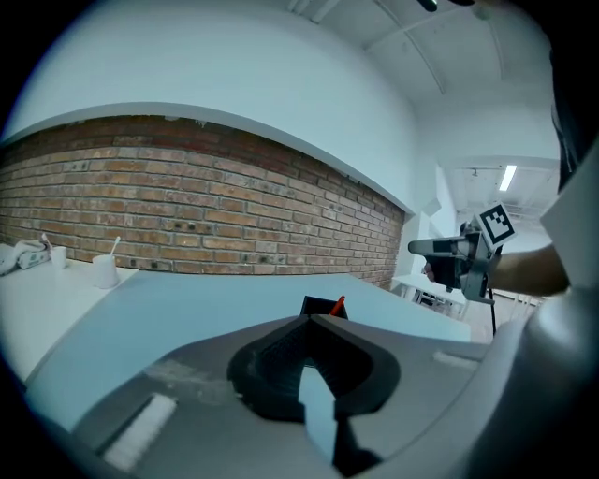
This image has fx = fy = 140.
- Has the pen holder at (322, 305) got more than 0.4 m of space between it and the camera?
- no
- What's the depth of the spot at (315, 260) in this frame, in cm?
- 81.7 cm
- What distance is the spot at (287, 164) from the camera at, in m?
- 0.645 m
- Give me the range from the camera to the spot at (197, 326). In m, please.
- 0.257 m
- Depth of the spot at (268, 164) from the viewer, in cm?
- 59.9 cm
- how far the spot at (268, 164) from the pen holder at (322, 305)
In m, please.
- 0.622 m
